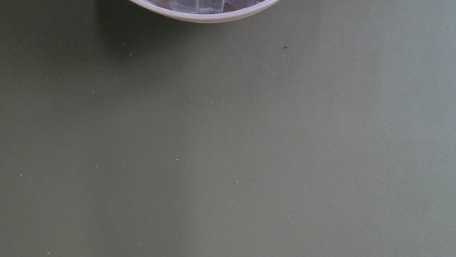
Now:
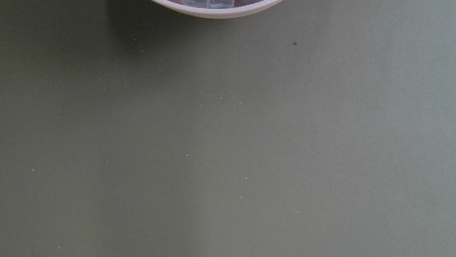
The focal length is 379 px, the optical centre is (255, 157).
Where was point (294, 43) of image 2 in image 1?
[285, 47]
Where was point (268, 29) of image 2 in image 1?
[258, 33]
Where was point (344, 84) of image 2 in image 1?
[335, 88]
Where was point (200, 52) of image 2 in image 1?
[190, 56]
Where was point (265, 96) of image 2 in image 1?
[255, 100]
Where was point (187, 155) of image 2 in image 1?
[177, 160]
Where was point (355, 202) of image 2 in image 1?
[346, 206]
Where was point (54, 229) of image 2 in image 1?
[43, 235]
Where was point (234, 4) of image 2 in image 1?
[223, 8]
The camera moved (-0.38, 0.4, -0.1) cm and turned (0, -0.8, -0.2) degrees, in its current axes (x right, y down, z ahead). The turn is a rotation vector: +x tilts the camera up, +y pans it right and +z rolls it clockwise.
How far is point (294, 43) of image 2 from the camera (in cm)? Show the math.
Match in image 1: (285, 47)
Lens distortion: small
Without the rotation = (285, 47) rotated by (0, 0.8, 0.2) degrees = (291, 47)
Disparity in y = 47 - 43 = 4 px, too small to triangulate
Estimated depth ≈ 35.0 cm
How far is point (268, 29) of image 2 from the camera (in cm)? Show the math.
Match in image 1: (258, 33)
Lens distortion: small
Without the rotation = (258, 33) rotated by (0, 0.8, 0.2) degrees = (264, 33)
Disparity in x = 264 - 268 = -4 px, too small to triangulate
Estimated depth ≈ 34.9 cm
